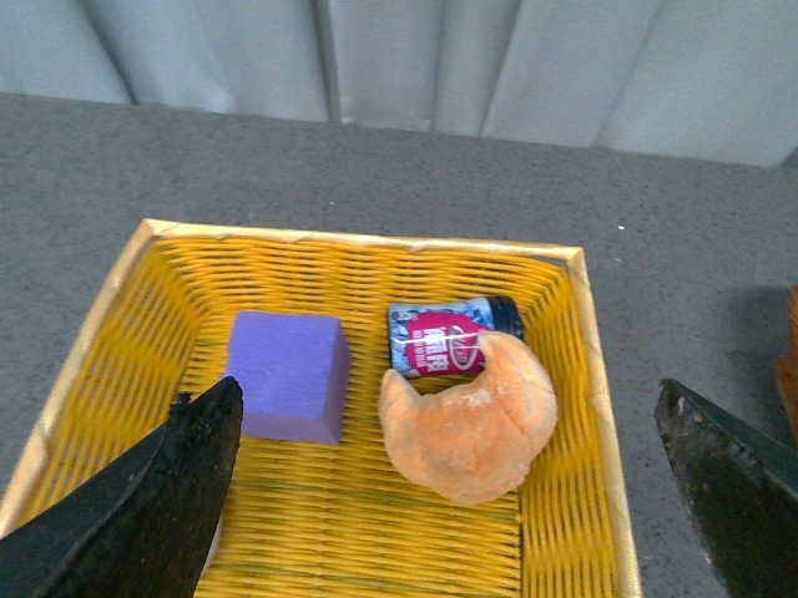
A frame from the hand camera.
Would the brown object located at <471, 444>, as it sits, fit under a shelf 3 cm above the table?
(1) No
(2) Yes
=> 1
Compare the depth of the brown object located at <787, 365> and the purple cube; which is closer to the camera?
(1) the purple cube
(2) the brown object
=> 1
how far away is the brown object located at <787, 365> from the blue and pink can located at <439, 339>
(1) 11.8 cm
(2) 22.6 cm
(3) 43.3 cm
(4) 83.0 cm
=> 2
